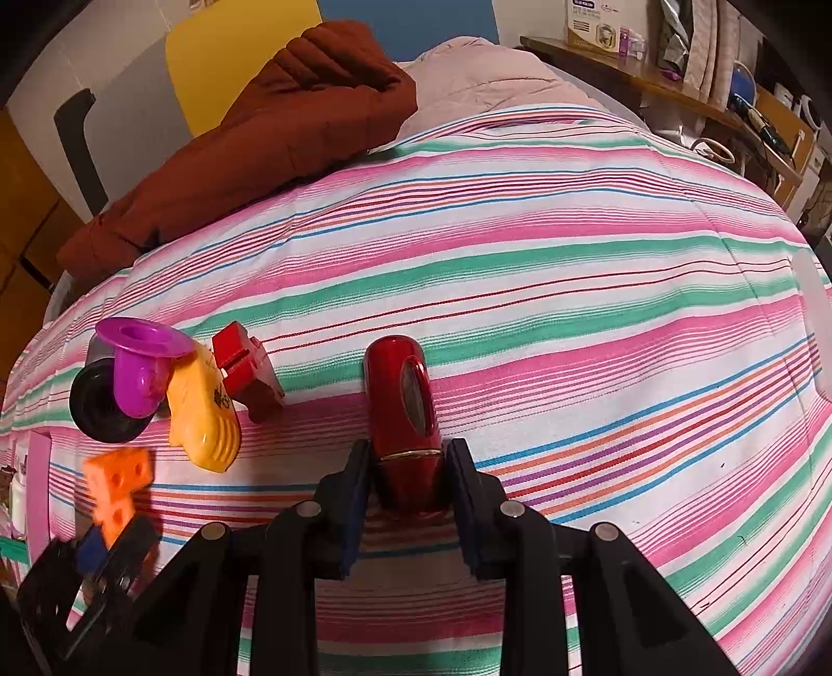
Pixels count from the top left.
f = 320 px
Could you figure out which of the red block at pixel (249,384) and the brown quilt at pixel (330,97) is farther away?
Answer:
brown quilt
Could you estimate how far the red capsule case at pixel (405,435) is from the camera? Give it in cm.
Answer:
10.8
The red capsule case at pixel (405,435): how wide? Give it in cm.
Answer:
2.4
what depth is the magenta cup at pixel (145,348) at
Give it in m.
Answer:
0.105
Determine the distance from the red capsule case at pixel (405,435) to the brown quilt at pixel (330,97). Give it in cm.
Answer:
24.5
